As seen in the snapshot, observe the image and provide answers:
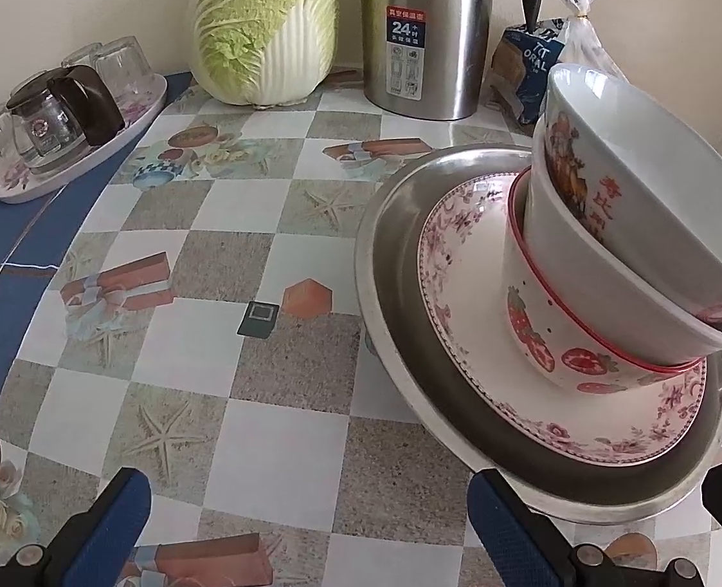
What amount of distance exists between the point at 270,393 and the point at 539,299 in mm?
142

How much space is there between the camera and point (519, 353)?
7.37 inches

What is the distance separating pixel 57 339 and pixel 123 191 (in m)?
0.153

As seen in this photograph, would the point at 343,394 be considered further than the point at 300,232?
No

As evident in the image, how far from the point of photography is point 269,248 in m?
0.261

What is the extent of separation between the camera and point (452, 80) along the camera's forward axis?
1.114 feet

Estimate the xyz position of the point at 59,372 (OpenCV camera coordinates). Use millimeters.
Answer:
(-198, 45, 201)

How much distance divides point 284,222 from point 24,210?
12.10 inches

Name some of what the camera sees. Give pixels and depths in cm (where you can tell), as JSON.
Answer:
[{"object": "napa cabbage", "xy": [263, 9]}, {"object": "pink floral plate", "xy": [630, 434], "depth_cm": 14.9}, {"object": "steel plate", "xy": [386, 280], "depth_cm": 17.8}, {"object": "steel thermos jug", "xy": [424, 16]}, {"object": "strawberry bowl", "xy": [540, 338], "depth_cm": 14.5}]

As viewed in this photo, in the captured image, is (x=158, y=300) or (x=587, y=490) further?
(x=158, y=300)

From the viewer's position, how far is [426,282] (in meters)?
0.179

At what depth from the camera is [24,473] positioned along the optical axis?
158 mm

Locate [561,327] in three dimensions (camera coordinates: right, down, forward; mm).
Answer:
(72, 9, 128)

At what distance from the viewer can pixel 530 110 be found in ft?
1.120

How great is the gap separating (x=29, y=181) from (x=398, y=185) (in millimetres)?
440

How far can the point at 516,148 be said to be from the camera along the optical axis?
0.810 ft

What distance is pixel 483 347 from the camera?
185 mm
